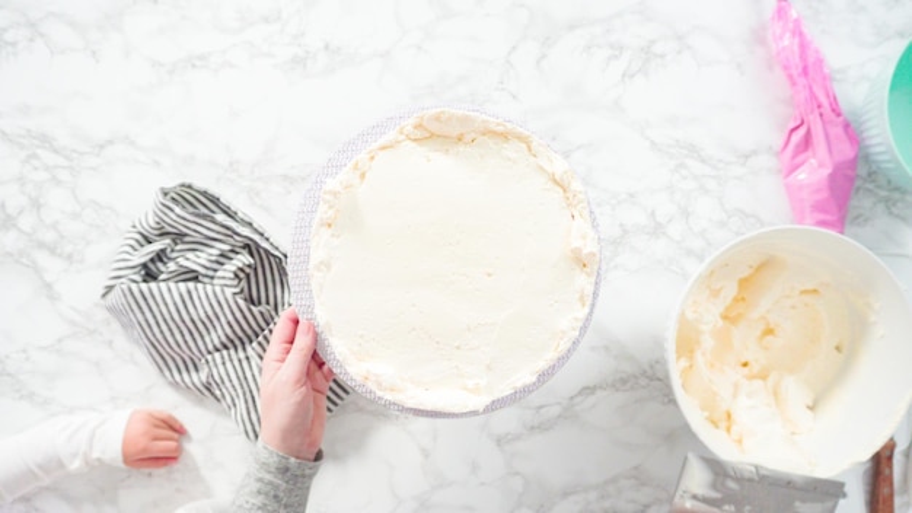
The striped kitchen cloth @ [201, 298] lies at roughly 106 centimetres from the camera.
